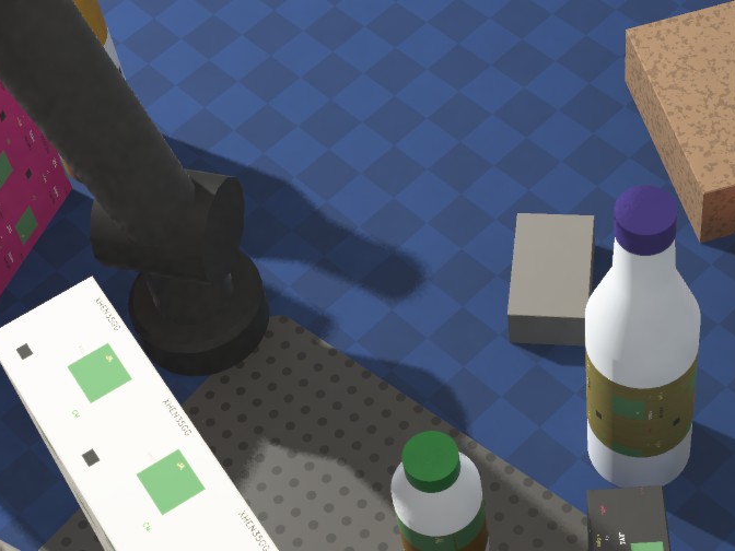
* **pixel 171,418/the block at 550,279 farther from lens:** the block at 550,279
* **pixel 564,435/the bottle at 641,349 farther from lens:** pixel 564,435
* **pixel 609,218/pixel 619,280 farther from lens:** pixel 609,218
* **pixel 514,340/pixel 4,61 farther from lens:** pixel 514,340
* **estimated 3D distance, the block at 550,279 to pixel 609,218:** 8.5 cm
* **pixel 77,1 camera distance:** 104.1 cm
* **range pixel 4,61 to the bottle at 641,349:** 34.6 cm
